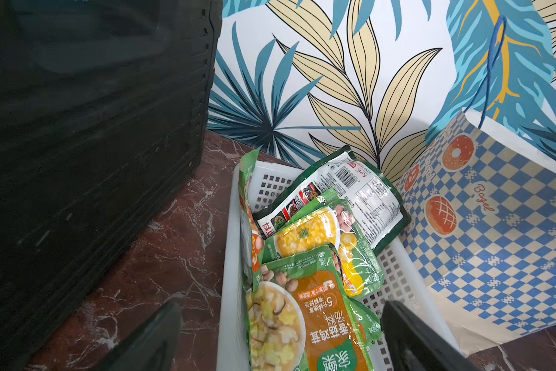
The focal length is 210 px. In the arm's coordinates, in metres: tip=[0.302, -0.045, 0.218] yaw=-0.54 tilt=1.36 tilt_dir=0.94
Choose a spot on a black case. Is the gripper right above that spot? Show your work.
Black case: at (92, 123)
Spot straight below the gripper: (226, 368)
Gap right in the image ≈ -0.139 m
Gap up in the image ≈ 0.106 m
Image right, in the arm's axes = (cos(yaw), sin(yaw)) = (cos(-0.54), sin(-0.54)) = (0.858, -0.514)
Image up, in the arm's axes = (-sin(yaw), cos(yaw)) = (0.514, 0.858)
Move = gap right × image right + gap up × image up = -0.139 × (0.858, -0.514) + 0.106 × (0.514, 0.858) = (-0.065, 0.162) m
New position = tip + move = (0.302, -0.045) + (-0.065, 0.162) = (0.237, 0.117) m
Length of the move = √((-0.065)² + 0.162²) = 0.175 m
Lined up (within 0.02 m)? 0.175 ≥ 0.02, so no
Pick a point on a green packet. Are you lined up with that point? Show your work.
Green packet: at (307, 342)
Spot straight below the gripper: (226, 368)
Gap right in the image ≈ 0.095 m
Gap up in the image ≈ 0.037 m
Image right, in the arm's axes = (cos(yaw), sin(yaw)) = (cos(-0.54), sin(-0.54)) = (0.858, -0.514)
Image up, in the arm's axes = (-sin(yaw), cos(yaw)) = (0.514, 0.858)
Move = gap right × image right + gap up × image up = 0.095 × (0.858, -0.514) + 0.037 × (0.514, 0.858) = (0.101, -0.017) m
New position = tip + move = (0.302, -0.045) + (0.101, -0.017) = (0.403, -0.062) m
Length of the move = √(0.101² + (-0.017)²) = 0.102 m
Lined up (within 0.02 m)? 0.102 ≥ 0.02, so no
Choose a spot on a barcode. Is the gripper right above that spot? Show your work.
Barcode: at (347, 178)
Spot straight below the gripper: (226, 368)
Gap right in the image ≈ 0.142 m
Gap up in the image ≈ 0.230 m
Image right, in the arm's axes = (cos(yaw), sin(yaw)) = (cos(-0.54), sin(-0.54)) = (0.858, -0.514)
Image up, in the arm's axes = (-sin(yaw), cos(yaw)) = (0.514, 0.858)
Move = gap right × image right + gap up × image up = 0.142 × (0.858, -0.514) + 0.230 × (0.514, 0.858) = (0.240, 0.124) m
New position = tip + move = (0.302, -0.045) + (0.240, 0.124) = (0.542, 0.079) m
Length of the move = √(0.240² + 0.124²) = 0.270 m
Lined up (within 0.02 m)? 0.270 ≥ 0.02, so no
